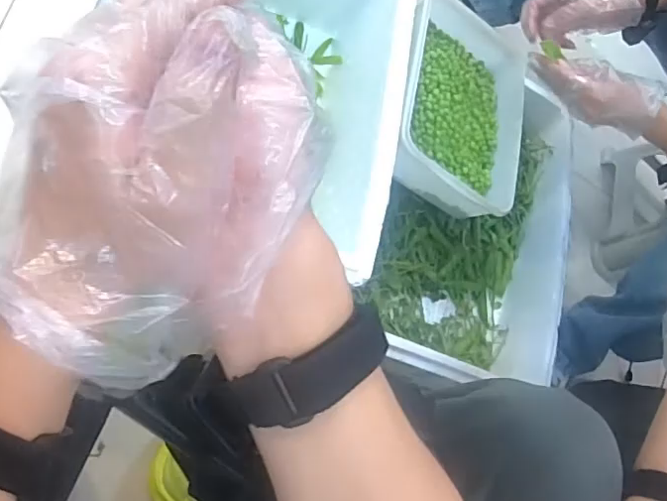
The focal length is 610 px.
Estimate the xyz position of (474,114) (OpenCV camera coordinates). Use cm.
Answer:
(20.8, -19.7, 85.2)

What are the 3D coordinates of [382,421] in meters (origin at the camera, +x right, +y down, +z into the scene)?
(0.021, 0.067, 0.235)

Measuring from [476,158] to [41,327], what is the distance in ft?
2.449

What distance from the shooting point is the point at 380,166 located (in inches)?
25.64

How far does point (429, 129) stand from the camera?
2.657ft

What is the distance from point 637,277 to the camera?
2.580ft

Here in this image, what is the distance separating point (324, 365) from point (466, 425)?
0.210 m

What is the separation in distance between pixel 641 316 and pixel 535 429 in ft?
1.517

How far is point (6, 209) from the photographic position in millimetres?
173

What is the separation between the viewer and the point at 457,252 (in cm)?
93.4

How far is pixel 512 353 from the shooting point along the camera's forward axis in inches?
35.15

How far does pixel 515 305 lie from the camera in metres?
0.946

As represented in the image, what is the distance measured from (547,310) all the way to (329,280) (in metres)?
0.741

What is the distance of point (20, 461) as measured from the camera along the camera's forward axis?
18.7 centimetres

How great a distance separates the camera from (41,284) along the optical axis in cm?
17.2

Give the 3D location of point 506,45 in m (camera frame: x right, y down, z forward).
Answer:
(0.278, -0.319, 0.887)
